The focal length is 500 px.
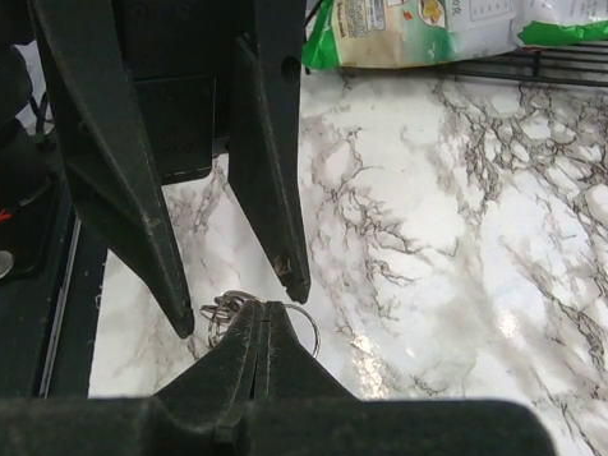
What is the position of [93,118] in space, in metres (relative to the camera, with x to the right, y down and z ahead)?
(-0.063, -0.033, 0.149)

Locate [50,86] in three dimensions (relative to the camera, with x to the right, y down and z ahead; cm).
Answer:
(-8.4, -4.7, 16.4)

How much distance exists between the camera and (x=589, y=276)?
1.063ft

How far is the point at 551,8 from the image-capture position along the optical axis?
39.6 cm

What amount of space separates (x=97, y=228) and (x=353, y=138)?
11.52 inches

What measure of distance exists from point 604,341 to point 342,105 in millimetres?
293

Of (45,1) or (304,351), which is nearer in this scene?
(304,351)

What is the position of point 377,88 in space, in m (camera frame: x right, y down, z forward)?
(0.070, -0.134, 0.491)

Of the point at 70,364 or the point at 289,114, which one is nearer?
the point at 289,114

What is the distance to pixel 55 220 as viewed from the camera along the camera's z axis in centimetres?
41.3

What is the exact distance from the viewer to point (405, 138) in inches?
17.15

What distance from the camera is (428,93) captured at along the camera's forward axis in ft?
1.56

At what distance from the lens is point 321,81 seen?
0.51m

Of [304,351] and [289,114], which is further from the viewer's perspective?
[289,114]

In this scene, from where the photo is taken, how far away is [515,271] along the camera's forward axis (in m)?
0.33

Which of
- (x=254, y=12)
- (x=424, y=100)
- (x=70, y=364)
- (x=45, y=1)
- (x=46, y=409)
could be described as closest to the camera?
(x=46, y=409)

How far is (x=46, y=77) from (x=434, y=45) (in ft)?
1.17

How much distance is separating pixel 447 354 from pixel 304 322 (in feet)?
0.29

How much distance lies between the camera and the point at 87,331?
33.8cm

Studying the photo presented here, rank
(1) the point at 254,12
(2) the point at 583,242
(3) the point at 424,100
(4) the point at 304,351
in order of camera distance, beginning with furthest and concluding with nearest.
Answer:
(3) the point at 424,100
(2) the point at 583,242
(1) the point at 254,12
(4) the point at 304,351

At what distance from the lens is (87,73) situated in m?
0.15

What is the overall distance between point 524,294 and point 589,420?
0.271ft

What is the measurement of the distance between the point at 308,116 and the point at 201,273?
7.59 inches
